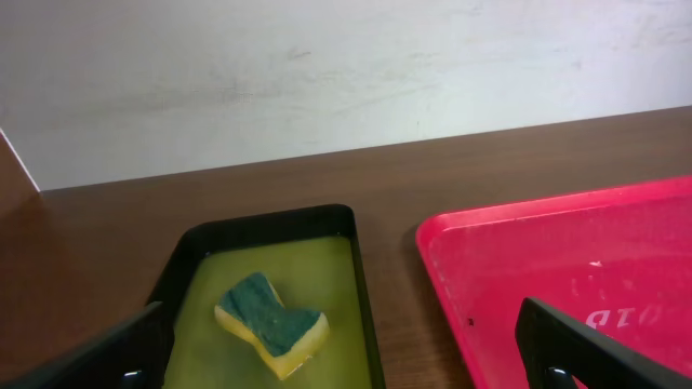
Say how far the tool tip is from the tray at (587, 250). No need to be exact.
roughly 0.34 meters

To center the gripper on the yellow-and-green sponge at (287, 333), go left or right?
left

Which way, up or down in the wrist camera picture, should the jaws move so they point straight at the yellow-and-green sponge at (287, 333)?
down

Camera distance of the yellow-and-green sponge at (287, 333)? No need to be exact.
roughly 0.26 meters

